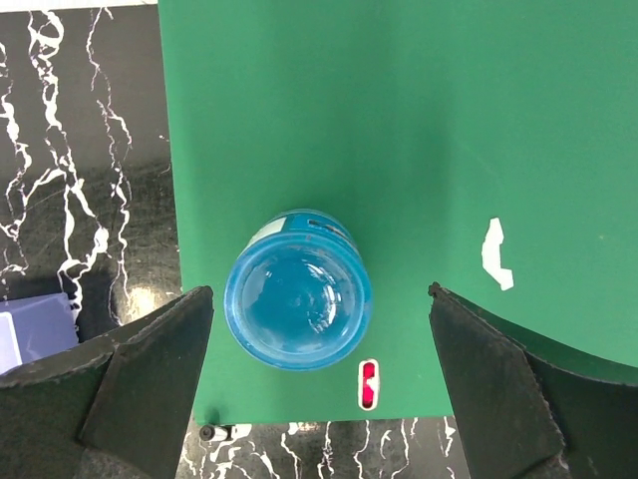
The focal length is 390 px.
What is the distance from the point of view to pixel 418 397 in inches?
10.42

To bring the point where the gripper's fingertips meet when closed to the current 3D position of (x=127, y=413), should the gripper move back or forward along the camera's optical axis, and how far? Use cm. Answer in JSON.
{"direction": "back", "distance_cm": 6.4}

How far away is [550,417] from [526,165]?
18.7 cm

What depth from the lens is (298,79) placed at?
0.674 ft

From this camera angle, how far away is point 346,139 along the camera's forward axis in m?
0.21

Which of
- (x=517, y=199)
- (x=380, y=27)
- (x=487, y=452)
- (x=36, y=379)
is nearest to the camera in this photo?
(x=36, y=379)

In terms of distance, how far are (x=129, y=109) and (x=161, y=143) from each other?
0.04 metres

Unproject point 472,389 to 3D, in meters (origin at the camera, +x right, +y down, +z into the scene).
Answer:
(0.041, 0.040, 0.107)

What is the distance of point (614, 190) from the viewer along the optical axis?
22.9 cm

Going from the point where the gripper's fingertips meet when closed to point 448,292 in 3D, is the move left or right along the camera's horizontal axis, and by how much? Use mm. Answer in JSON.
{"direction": "right", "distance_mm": 44}

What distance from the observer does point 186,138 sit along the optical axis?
0.21 metres

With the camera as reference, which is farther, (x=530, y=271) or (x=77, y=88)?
(x=77, y=88)

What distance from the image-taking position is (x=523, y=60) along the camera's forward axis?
8.19 inches

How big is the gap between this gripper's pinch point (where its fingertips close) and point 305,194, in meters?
0.09

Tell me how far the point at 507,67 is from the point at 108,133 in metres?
0.30

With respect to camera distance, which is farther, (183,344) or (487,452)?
(183,344)

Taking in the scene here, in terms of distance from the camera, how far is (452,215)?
0.23 meters

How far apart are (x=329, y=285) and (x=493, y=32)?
0.527 ft

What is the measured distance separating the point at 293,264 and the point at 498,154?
0.455 feet

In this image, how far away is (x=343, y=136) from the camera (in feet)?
0.70

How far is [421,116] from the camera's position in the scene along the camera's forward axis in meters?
0.21

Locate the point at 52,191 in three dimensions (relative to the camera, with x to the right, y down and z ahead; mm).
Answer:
(-224, -43, 319)

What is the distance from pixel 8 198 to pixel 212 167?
0.22 metres

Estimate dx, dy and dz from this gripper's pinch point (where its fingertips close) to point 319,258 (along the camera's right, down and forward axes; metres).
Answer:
(0.000, -0.013, 0.013)

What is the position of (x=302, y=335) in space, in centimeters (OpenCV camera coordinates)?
(-0.9, 3.9, 16.7)

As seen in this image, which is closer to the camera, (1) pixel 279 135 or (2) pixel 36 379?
(2) pixel 36 379

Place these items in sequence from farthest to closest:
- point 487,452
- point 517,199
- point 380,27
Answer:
point 517,199 → point 380,27 → point 487,452
